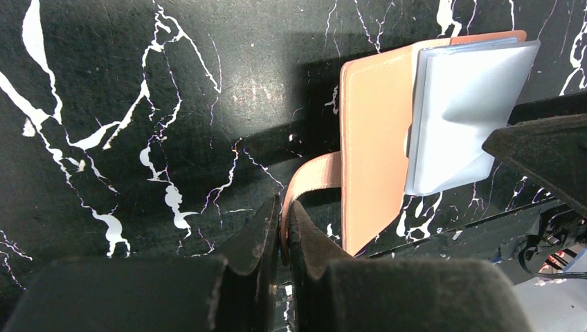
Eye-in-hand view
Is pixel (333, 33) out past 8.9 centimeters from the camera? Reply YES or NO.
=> YES
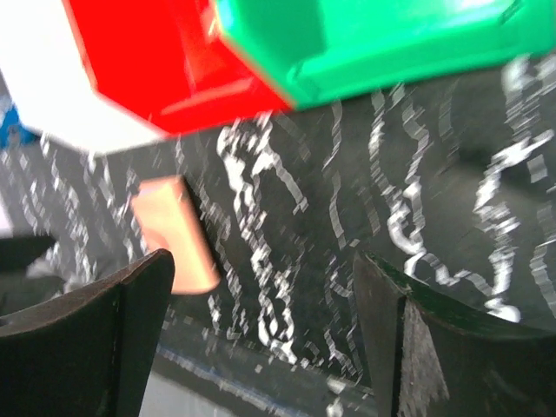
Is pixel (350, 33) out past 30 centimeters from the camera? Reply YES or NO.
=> NO
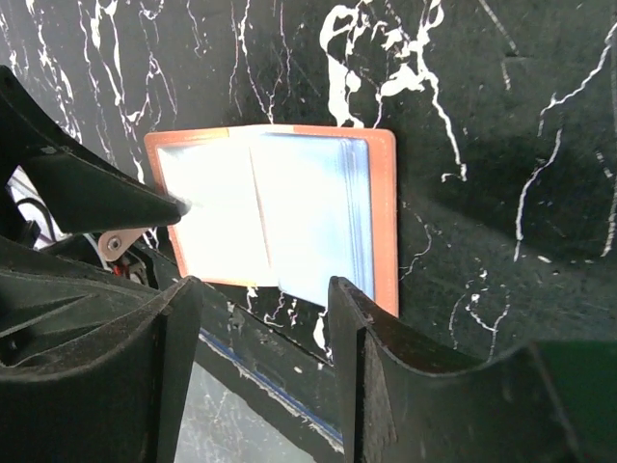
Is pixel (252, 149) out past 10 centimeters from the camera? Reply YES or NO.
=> YES
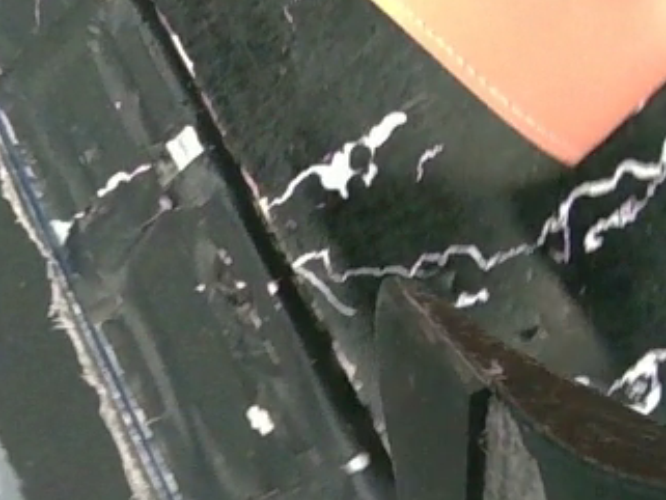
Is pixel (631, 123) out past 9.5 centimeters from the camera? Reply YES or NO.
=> YES
